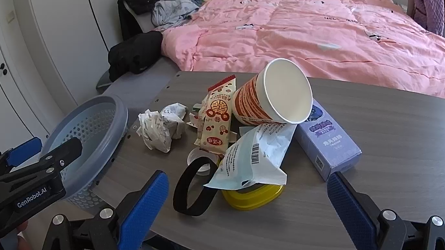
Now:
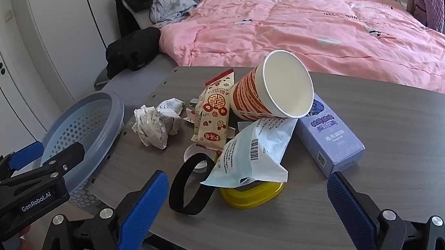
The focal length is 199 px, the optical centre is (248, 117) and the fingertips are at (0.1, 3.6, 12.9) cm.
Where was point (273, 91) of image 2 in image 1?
[274, 98]
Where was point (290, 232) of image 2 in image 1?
[289, 233]
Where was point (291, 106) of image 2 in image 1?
[290, 112]
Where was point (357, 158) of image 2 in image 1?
[354, 162]
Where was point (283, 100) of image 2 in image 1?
[282, 107]
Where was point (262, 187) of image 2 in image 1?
[263, 189]
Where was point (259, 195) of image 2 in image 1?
[259, 197]
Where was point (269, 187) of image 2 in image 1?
[269, 190]
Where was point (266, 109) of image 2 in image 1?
[266, 115]
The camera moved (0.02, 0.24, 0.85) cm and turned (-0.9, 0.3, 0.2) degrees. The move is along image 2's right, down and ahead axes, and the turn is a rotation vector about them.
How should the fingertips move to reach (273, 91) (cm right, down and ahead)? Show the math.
In image 1: (274, 98)
Lens distortion: small
Without the rotation = (274, 98) rotated by (0.9, -0.3, -0.2) degrees = (273, 95)
Shift in y = 95 - 91 = 4 px, too small to triangulate
Depth by eye ≈ 20.6 cm
Right of the camera = (x - centre x) · depth / focal length = (273 - 248) · 20.6 / 199 = 2.6 cm
Down from the camera = (y - centre y) · depth / focal length = (91 - 117) · 20.6 / 199 = -2.7 cm
Offset = (right, down, depth) - fingertips = (2.6, -2.7, 20.6) - (0.1, 3.6, 12.9) = (2.5, -6.3, 7.7) cm
Would closing now pinch that exact spot? no
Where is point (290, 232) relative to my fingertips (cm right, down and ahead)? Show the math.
In image 1: (289, 233)
Lens distortion: too large to triangulate
Depth by eye ≈ 15.9 cm
Right of the camera ≈ 3.9 cm
Down from the camera ≈ 10.7 cm
Offset = (right, down, depth) - fingertips = (3.9, 10.7, 15.9) - (0.1, 3.6, 12.9) = (3.8, 7.1, 3.0) cm
Would closing now pinch that exact spot? no
